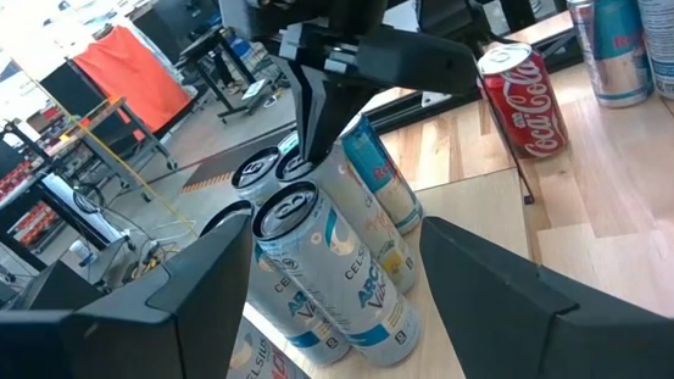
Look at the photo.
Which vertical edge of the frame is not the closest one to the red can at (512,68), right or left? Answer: left
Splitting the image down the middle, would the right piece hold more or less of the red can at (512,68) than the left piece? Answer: more
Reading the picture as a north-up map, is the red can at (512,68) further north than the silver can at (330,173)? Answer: yes
